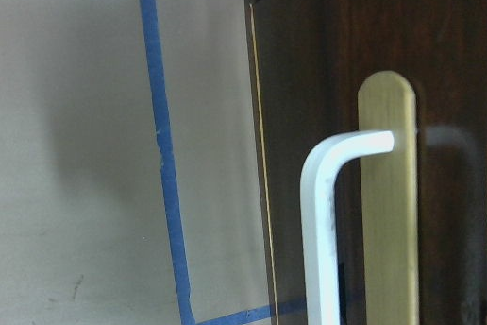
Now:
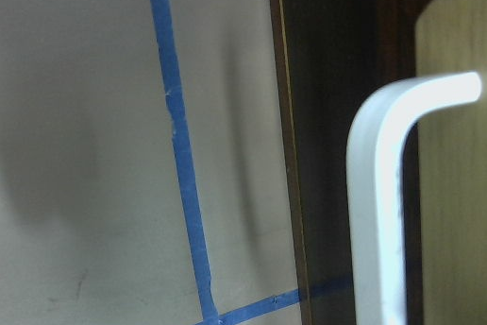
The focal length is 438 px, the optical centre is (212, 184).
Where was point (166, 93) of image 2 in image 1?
[157, 131]
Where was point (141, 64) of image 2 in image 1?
[136, 107]
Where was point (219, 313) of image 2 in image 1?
[196, 322]
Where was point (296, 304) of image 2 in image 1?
[268, 319]
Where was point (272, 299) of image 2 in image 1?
[245, 313]
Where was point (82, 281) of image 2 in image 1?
[78, 285]
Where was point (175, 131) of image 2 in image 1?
[163, 163]
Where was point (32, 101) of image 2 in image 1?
[45, 135]
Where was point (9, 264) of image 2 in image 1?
[19, 267]
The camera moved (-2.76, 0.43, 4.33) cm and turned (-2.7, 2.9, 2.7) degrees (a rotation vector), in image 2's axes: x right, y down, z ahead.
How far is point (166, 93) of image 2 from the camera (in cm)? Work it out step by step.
Match in image 1: (157, 131)
Lens distortion: small
With the camera's turn undone = (157, 131) rotated by (2.7, -2.9, -2.7) degrees = (131, 113)
Disparity in x = 131 − 166 = -35 px
Pixels from centre = 131 − 212 = -81 px
Depth = (focal length × move right − pixels from centre × move ahead) ÷ disparity = (438 × (-2.76) − (-81) × 4.33) ÷ (-35) = (-1208.88 − (-350.73)) ÷ (-35) = -858.15 ÷ (-35) = 24.5 cm
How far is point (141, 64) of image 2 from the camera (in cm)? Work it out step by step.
Match in image 1: (136, 107)
Lens distortion: small
With the camera's turn undone = (136, 107) rotated by (2.7, -2.9, -2.7) degrees = (108, 89)
Disparity in x = 108 − 141 = -33 px
Pixels from centre = 108 − 212 = -104 px
Depth = (focal length × move right − pixels from centre × move ahead) ÷ disparity = (438 × (-2.76) − (-104) × 4.33) ÷ (-33) = (-1208.88 − (-450.32)) ÷ (-33) = -758.56 ÷ (-33) = 23.0 cm
